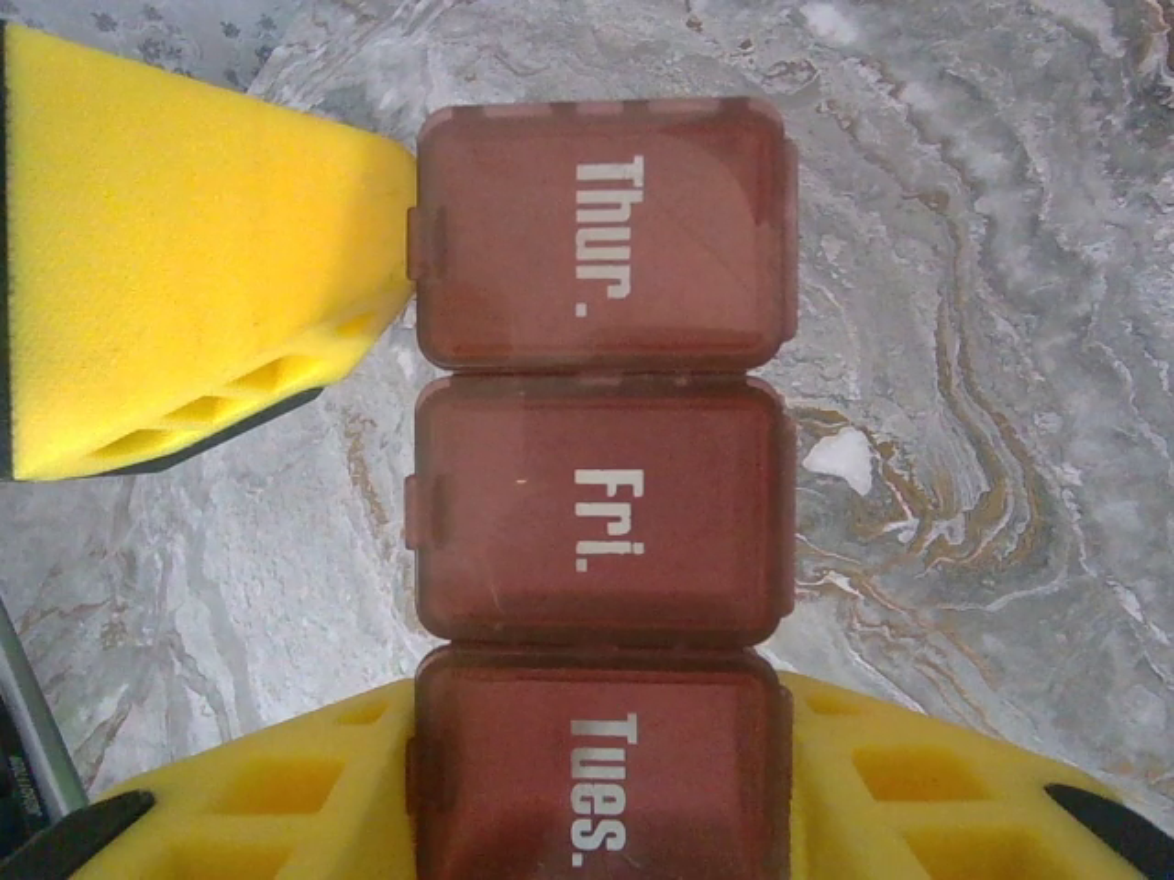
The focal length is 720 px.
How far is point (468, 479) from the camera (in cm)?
7.7
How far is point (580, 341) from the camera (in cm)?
7.5
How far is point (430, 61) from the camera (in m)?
0.415
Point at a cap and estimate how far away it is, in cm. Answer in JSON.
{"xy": [609, 233], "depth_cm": 7.5}
